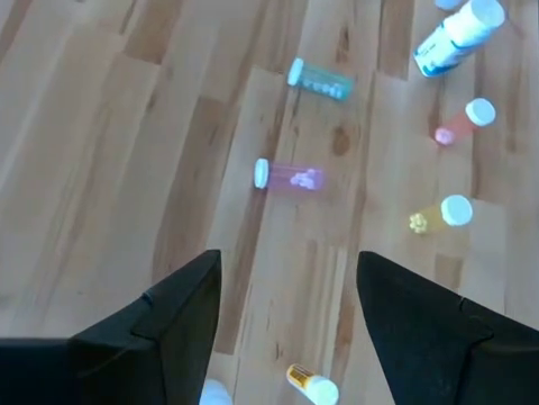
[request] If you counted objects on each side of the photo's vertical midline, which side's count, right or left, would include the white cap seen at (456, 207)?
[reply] Right.
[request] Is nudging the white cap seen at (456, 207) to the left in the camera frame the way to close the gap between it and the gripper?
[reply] Yes.
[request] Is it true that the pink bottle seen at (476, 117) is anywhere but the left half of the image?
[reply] Yes.
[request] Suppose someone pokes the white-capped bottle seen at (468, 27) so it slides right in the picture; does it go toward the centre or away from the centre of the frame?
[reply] Away from the centre.
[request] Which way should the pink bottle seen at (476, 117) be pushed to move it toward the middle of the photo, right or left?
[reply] Left.
